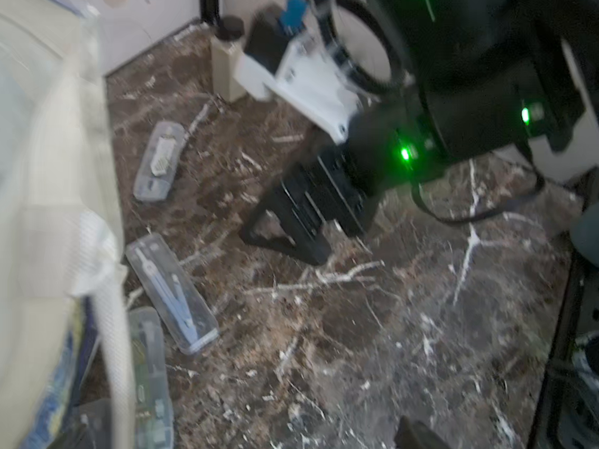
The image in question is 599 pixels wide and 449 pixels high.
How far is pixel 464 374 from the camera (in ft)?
1.270

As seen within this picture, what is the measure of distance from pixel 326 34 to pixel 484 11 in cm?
8.8

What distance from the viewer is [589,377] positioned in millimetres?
390

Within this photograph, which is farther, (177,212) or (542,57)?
(177,212)

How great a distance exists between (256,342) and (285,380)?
4.5 cm

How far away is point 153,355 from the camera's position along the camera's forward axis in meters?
0.323

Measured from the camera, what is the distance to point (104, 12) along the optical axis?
1.816 feet

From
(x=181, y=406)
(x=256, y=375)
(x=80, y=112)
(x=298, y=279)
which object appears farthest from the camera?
(x=298, y=279)

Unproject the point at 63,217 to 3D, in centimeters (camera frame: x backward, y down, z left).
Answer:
(-13.9, -0.3, 10.2)

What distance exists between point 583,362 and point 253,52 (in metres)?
0.422

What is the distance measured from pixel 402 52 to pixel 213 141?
378mm

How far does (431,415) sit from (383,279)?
0.138m

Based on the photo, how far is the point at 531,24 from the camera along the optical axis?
0.177 meters

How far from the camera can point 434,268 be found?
17.95 inches

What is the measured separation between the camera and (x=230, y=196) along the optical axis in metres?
0.467

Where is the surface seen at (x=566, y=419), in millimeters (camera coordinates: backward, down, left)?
(-369, 173, -245)

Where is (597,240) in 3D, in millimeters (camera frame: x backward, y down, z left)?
(-477, 19, -343)

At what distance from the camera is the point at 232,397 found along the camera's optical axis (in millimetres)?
329

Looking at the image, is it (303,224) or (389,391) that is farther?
(389,391)

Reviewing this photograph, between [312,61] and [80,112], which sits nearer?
[80,112]

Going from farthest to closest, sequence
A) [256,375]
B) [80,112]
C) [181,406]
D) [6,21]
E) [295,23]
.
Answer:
1. [256,375]
2. [181,406]
3. [295,23]
4. [6,21]
5. [80,112]

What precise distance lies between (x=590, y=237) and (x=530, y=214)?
67mm

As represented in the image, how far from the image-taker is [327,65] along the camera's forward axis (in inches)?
9.63
